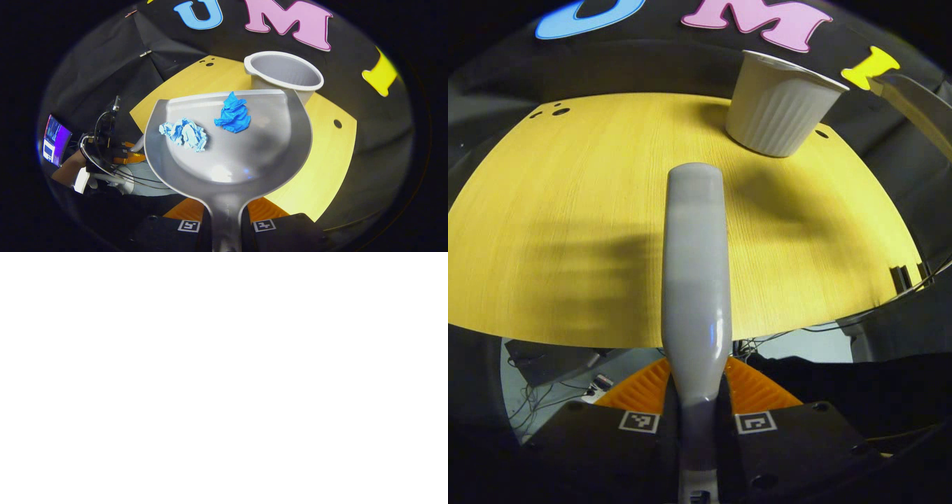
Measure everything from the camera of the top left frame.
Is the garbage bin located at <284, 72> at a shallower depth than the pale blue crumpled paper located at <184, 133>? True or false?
False
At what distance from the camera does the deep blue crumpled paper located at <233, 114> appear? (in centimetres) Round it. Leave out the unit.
17
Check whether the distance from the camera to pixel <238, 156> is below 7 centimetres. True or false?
False
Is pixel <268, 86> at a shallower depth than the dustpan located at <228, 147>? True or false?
False
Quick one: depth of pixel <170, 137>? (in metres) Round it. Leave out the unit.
0.16
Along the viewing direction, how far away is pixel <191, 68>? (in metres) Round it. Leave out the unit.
0.67
